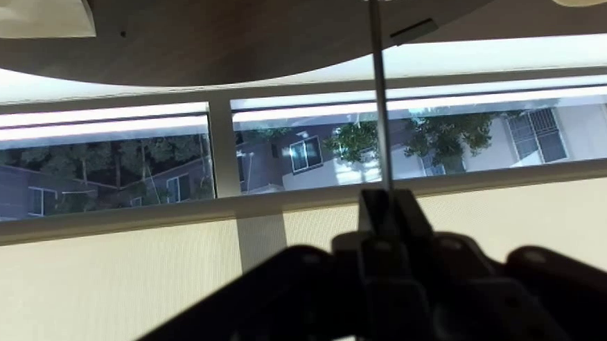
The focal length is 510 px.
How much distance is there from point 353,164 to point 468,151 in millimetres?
300

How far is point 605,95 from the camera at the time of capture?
4.364 feet

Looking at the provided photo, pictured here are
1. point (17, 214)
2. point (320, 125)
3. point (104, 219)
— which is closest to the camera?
point (104, 219)

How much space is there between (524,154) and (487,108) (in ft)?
0.465

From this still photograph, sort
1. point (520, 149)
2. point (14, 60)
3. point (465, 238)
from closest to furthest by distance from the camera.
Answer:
1. point (465, 238)
2. point (14, 60)
3. point (520, 149)

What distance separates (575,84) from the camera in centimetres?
125.0

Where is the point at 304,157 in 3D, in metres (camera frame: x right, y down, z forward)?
(0.002, -0.029, 1.113)

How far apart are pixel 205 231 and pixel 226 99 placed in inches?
12.08

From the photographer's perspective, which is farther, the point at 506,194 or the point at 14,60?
the point at 506,194

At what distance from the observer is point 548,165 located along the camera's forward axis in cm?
103.4

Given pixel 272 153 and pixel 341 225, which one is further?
pixel 272 153

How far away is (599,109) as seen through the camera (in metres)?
1.327

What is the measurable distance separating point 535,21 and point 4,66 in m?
0.950

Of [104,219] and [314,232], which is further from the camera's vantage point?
[314,232]

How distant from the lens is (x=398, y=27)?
0.567 m

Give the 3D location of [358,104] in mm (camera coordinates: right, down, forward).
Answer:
(124, -149, 1146)

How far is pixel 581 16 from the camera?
1.058 meters

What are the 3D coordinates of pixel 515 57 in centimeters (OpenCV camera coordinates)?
(45.8, -24.7, 111.0)

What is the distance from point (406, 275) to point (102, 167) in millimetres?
1048

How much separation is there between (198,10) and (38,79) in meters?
0.569

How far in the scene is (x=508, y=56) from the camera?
1105mm

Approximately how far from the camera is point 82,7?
43.7 cm

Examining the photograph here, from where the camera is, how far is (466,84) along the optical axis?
1.157m
